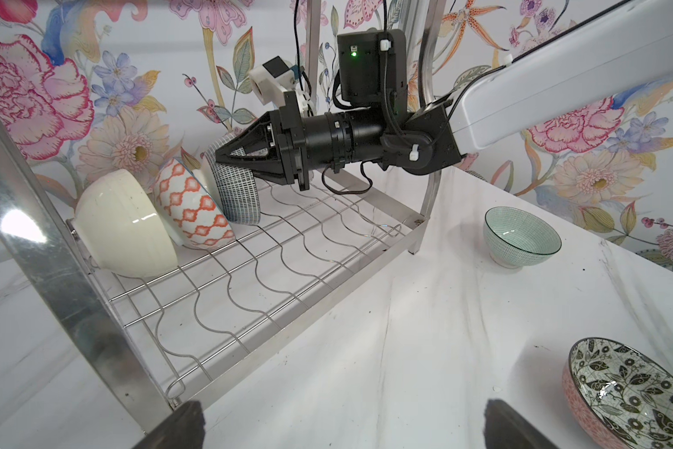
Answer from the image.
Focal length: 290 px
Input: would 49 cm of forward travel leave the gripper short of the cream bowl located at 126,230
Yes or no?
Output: No
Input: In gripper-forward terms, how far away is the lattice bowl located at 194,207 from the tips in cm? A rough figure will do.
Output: 25 cm
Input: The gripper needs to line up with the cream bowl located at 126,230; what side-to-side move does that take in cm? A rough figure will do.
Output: Left: 21 cm
